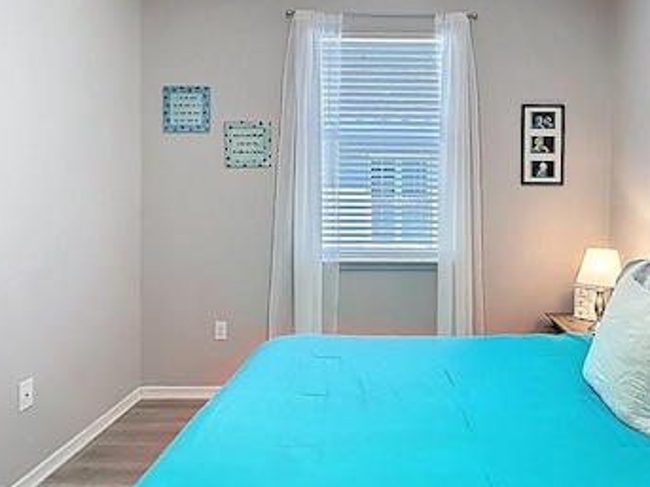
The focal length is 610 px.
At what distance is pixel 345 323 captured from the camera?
12.7 feet

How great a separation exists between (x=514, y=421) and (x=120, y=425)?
2535mm

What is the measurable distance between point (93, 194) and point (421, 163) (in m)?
1.85

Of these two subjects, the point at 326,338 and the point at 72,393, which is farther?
the point at 72,393

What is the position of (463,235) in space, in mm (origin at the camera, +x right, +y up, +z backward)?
(842, 51, -3576)

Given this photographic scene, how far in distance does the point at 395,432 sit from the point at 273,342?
1072 mm

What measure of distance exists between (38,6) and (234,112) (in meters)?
1.25

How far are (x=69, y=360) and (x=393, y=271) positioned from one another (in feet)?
5.92

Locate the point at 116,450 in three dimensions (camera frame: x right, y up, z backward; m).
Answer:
(-1.00, -1.00, -3.26)

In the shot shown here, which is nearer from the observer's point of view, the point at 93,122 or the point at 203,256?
the point at 93,122

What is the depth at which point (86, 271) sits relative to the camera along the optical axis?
10.8 feet

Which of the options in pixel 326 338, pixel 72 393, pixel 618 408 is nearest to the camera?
pixel 618 408

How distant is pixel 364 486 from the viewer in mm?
1382

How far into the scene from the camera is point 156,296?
396cm

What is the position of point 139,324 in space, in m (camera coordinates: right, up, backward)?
(-1.11, -0.48, -3.96)

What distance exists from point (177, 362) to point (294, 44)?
2088mm

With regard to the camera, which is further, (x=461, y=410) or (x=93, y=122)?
(x=93, y=122)

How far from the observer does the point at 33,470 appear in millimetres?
2901

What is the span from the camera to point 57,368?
3068 millimetres

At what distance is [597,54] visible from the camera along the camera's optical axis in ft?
11.5

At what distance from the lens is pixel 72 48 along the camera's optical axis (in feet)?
10.0

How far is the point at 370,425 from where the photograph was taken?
172 centimetres

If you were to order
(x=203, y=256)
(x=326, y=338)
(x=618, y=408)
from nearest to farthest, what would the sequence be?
(x=618, y=408) < (x=326, y=338) < (x=203, y=256)
